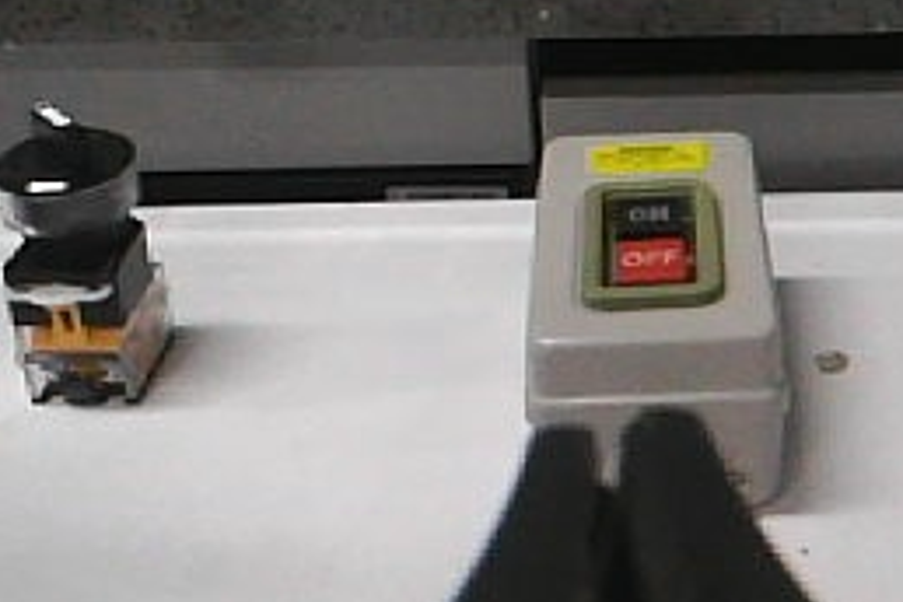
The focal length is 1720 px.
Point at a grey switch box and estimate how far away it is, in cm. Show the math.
Position in the image: (656, 281)
Edges: (530, 318), (778, 318)
Span in the image = 778 - 530 = 248 px
Physical span ≈ 5.6 cm
Distance from the camera = focal length × physical span / span in the image = 1720 × 5.6 / 248 = 38.8 cm
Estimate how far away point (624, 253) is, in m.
0.405
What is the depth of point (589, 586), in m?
0.089
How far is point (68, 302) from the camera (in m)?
0.430
